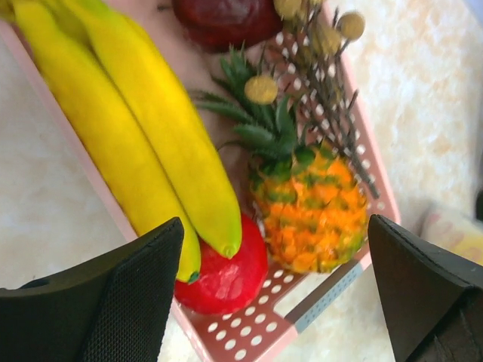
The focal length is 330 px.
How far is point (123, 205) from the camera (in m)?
0.193
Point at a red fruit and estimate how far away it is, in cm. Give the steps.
Location: (226, 286)
Opposite edges: (202, 313), (254, 223)
Span in the image = sqrt((254 - 202)^2 + (313 - 223)^2) = 104 px
Actual span ≈ 7.2 cm
Depth = focal length * actual span / span in the image = 330 * 7.2 / 104 = 22.8 cm
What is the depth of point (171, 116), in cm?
19.8
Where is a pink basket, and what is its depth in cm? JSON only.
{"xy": [247, 335], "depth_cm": 23.1}
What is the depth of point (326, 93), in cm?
25.3
